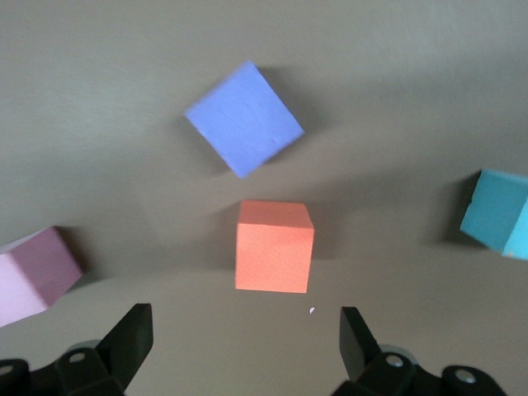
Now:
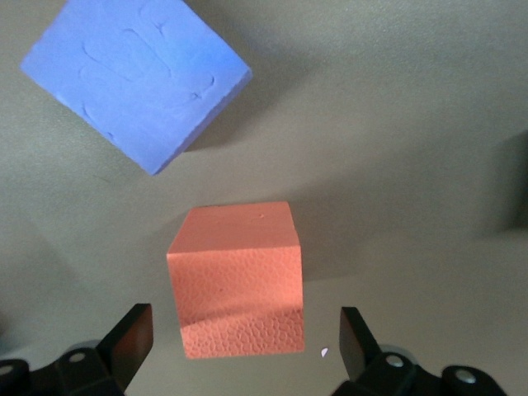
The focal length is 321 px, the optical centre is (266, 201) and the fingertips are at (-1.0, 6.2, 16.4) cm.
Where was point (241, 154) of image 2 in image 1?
[280, 170]
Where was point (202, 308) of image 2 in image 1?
[251, 258]
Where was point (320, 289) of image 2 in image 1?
[316, 265]
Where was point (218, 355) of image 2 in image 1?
[255, 288]
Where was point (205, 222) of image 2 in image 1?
[253, 209]
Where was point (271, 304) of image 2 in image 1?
[292, 260]
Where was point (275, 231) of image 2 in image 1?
[299, 219]
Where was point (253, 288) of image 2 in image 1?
[283, 249]
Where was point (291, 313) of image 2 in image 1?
[302, 267]
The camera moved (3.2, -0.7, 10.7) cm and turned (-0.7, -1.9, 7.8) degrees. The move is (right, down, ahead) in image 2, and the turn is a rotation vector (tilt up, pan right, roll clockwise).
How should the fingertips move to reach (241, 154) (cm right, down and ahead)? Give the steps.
In image 1: (280, 170)
Lens distortion: small
With the camera's turn undone = (280, 170) rotated by (0.7, 1.9, -7.8) degrees = (286, 164)
Disparity in x = 286 - 241 = 45 px
Pixels from centre = 286 - 266 = 20 px
Depth = (focal length * move right - pixels from centre * move ahead) / disparity = (321 * 3.2 - 20 * 10.7) / 45 = (1027.2 - 214) / 45 = 813.2 / 45 = 18.1 cm
Right of the camera = (x - centre x) * depth / focal length = (241 - 266) * 18.1 / 321 = -1.4 cm
Down from the camera = (y - centre y) * depth / focal length = (154 - 201) * 18.1 / 321 = -2.7 cm
From the fingertips = (right, down, depth) - fingertips = (-1.4, -2.7, 18.1) - (-1.0, 6.2, 16.4) = (-0.4, -8.9, 1.7) cm
Between the fingers? no
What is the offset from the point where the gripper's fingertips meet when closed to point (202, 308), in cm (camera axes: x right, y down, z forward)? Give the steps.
In image 1: (251, 258)
Lens distortion: small
With the camera's turn undone = (251, 258) rotated by (0.7, 1.9, -7.8) degrees = (269, 255)
Disparity in x = 269 - 202 = 67 px
Pixels from centre = 269 - 266 = 3 px
Depth = (focal length * move right - pixels from centre * move ahead) / disparity = (321 * 3.2 - 3 * 10.7) / 67 = (1027.2 - 32.1) / 67 = 995.1 / 67 = 14.9 cm
Right of the camera = (x - centre x) * depth / focal length = (202 - 266) * 14.9 / 321 = -3.0 cm
Down from the camera = (y - centre y) * depth / focal length = (308 - 201) * 14.9 / 321 = 5.0 cm
From the fingertips = (right, down, depth) - fingertips = (-3.0, 5.0, 14.9) - (-1.0, 6.2, 16.4) = (-2.0, -1.2, -1.5) cm
Between the fingers? maybe
